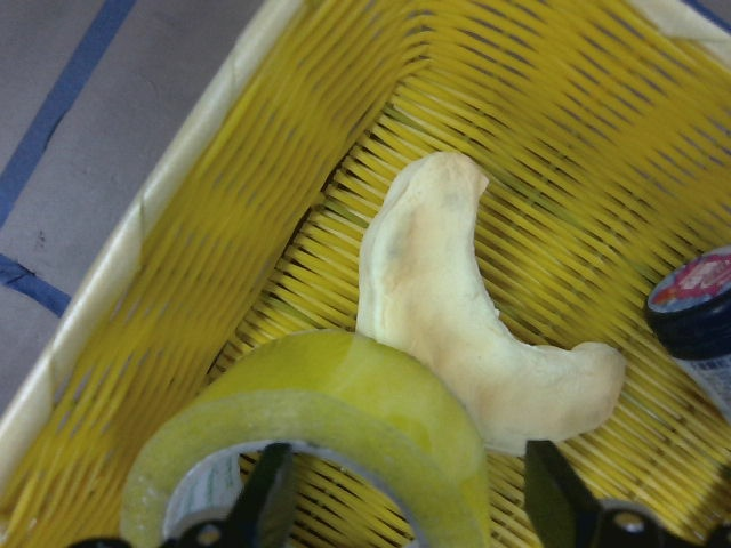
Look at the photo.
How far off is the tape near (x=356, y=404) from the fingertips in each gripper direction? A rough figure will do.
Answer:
Left 1 inch; up 1 inch; back 1 inch.
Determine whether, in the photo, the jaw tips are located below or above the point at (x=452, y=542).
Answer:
The jaw tips appear above the point at (x=452, y=542) in the photo.
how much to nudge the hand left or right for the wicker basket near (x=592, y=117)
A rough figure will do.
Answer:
Right 3 inches.
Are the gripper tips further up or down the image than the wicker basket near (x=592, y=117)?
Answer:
The gripper tips are further down in the image.
